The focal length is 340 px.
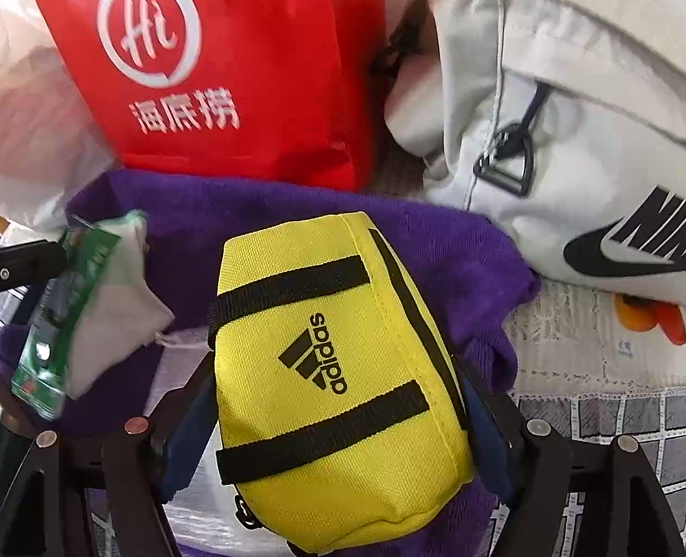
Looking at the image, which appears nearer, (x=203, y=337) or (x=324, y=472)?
(x=324, y=472)

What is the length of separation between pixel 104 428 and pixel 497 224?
26.3 cm

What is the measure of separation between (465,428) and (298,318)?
0.196ft

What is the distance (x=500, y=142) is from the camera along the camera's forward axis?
15.4 centimetres

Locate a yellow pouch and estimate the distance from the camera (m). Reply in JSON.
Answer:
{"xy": [336, 366], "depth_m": 0.096}

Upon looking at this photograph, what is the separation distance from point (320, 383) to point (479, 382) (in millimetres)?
47

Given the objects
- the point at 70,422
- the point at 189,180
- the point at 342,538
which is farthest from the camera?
the point at 189,180

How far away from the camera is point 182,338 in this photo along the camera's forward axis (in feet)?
0.630

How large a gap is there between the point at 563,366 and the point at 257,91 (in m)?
0.236

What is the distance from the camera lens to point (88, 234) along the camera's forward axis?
180mm

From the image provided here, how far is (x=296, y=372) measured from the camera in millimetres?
95

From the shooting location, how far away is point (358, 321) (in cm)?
10.3

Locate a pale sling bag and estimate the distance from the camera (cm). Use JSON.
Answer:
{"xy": [578, 114], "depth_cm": 11.8}

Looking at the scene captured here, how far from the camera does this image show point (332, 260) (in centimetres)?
11.3

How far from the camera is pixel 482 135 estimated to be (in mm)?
159

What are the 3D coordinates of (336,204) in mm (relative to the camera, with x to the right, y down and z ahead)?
(-4, -45, 202)

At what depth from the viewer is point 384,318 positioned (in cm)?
10.4

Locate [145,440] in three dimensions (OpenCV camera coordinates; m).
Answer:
(-0.047, 0.039, 0.065)

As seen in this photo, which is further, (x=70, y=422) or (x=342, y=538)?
(x=70, y=422)
